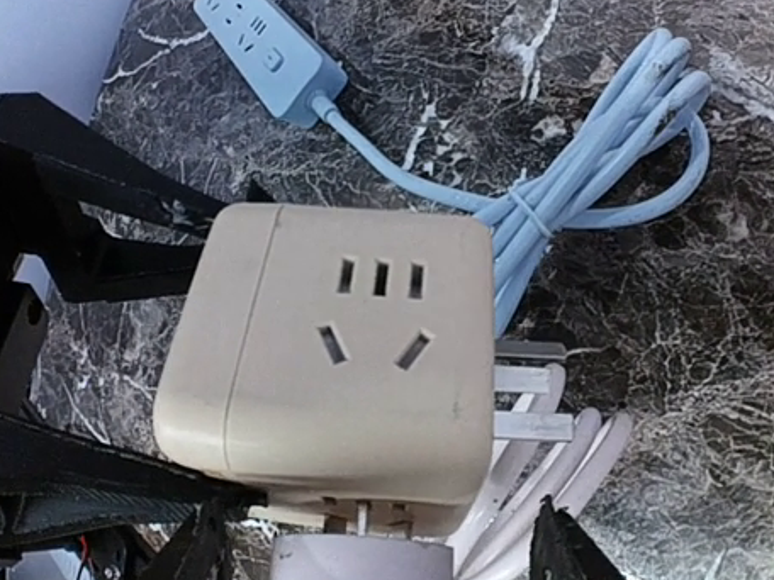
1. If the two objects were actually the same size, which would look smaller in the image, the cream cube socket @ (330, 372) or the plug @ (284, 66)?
the plug
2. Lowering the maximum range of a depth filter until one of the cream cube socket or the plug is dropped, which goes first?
the plug
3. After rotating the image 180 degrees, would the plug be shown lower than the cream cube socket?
yes
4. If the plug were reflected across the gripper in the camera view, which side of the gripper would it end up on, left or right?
right
